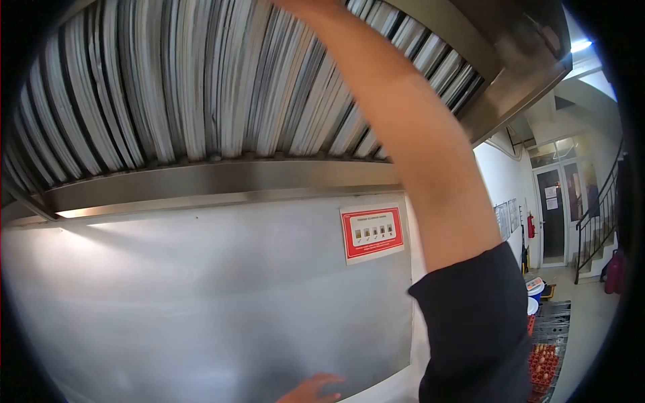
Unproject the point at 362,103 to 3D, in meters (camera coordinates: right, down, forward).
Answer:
(0.042, -0.091, 0.166)

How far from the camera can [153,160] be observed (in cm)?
42.1

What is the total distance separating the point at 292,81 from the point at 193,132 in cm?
24.8

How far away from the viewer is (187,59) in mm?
257

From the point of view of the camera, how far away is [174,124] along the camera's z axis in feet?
1.200

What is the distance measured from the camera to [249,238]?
0.630 m

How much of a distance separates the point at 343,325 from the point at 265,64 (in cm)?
94.9

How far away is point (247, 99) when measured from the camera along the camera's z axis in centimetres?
39.5

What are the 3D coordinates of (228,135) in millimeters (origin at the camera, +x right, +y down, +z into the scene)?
(-210, -169, 447)

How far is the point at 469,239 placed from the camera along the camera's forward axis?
0.109 meters

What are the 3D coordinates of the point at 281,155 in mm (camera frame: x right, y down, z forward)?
(-104, -150, 600)

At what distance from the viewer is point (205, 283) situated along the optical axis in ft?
1.949

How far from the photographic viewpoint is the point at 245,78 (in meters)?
0.350

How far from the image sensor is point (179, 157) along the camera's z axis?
44.0cm
